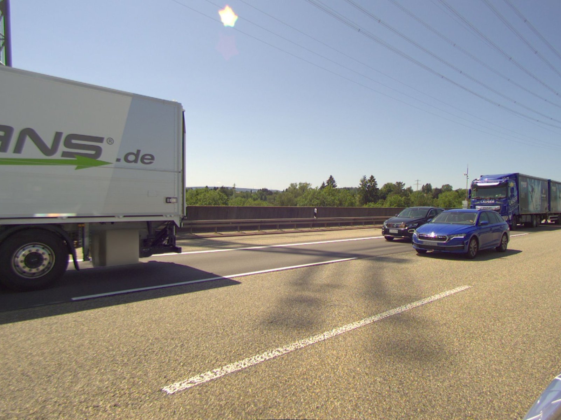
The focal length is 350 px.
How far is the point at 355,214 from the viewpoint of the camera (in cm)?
2560

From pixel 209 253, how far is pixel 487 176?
21964mm

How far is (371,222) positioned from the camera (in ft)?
88.4

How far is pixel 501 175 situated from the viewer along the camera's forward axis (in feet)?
78.1

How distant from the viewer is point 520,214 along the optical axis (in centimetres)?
2517

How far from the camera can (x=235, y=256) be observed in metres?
10.3

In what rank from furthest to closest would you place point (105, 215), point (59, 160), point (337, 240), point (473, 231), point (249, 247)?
1. point (337, 240)
2. point (249, 247)
3. point (473, 231)
4. point (105, 215)
5. point (59, 160)

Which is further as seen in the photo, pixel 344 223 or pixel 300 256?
pixel 344 223

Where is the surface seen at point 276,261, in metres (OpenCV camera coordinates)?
(-0.11, 1.33, 9.27)

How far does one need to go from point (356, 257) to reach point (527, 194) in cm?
2200

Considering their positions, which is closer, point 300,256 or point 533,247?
point 300,256

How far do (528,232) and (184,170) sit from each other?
69.1 feet

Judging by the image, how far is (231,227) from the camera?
18878 millimetres

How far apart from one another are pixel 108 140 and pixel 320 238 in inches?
431

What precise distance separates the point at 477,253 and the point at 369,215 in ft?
53.9

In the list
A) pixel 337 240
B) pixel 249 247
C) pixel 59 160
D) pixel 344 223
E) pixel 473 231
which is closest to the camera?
pixel 59 160

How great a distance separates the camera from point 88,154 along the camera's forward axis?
6.53 m

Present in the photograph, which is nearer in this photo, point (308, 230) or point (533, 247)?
point (533, 247)

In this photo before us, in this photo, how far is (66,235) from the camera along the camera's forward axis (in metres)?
7.93

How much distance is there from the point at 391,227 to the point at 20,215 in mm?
13008

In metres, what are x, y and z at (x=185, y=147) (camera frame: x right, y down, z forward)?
(-2.10, -1.32, 7.74)

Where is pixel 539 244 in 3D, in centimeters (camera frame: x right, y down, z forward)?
(1062, 137, 1407)

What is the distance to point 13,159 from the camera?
19.1 ft
